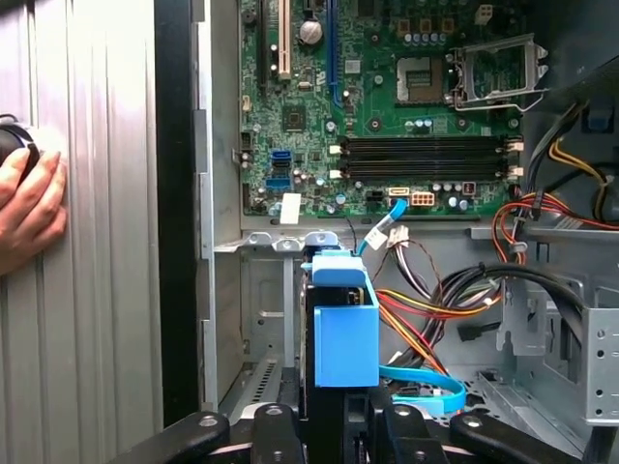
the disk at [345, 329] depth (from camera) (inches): 4.9
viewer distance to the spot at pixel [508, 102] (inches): 12.4
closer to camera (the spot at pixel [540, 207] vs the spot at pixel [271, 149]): spot at pixel [540, 207]
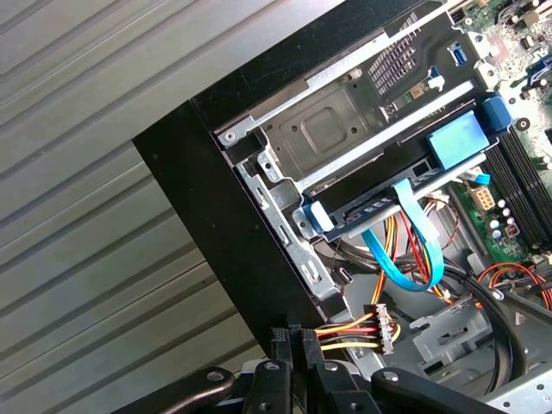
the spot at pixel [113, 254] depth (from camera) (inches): 13.7
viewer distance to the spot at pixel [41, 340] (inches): 14.1
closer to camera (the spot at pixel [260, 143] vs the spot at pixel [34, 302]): spot at pixel [260, 143]
